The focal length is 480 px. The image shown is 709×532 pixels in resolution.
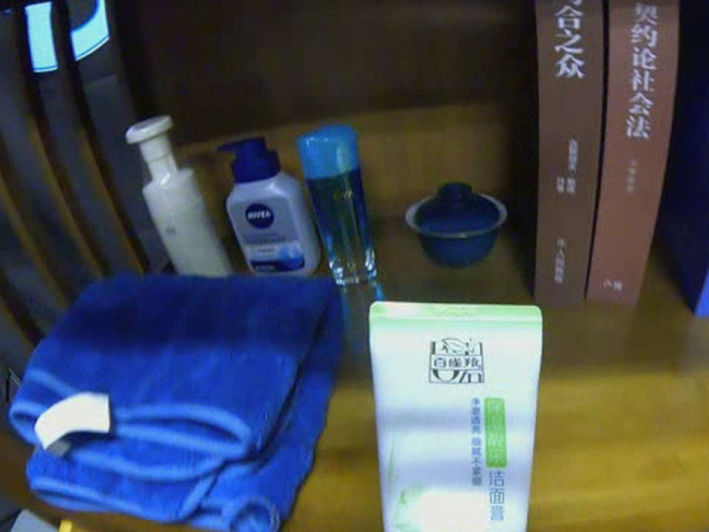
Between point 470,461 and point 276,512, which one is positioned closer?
point 470,461

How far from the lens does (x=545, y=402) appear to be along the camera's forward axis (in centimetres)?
21.2

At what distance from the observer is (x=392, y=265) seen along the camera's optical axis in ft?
1.150

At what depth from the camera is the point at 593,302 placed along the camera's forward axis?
0.274 m

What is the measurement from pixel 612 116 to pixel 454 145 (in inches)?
7.70

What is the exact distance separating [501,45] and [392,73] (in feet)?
0.305

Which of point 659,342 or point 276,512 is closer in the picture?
point 276,512

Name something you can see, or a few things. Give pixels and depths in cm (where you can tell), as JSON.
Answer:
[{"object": "folded blue towel", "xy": [180, 395]}, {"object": "bench", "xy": [683, 432], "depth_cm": 17.4}, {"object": "white tube", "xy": [454, 461], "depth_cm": 10.2}, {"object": "lidded blue bowl", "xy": [457, 222], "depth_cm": 31.9}]

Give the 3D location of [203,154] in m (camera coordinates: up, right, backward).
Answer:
(0.127, -0.147, -0.441)

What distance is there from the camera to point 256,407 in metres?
0.199

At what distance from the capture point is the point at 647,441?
0.176 metres

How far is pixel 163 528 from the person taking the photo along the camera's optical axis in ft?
0.560

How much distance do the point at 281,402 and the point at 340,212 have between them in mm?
155

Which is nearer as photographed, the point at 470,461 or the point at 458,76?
the point at 470,461

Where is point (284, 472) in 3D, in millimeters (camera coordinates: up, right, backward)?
(-102, -35, -196)

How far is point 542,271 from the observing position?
0.915ft

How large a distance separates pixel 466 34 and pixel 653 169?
0.213 metres

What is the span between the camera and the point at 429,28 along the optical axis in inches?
13.93
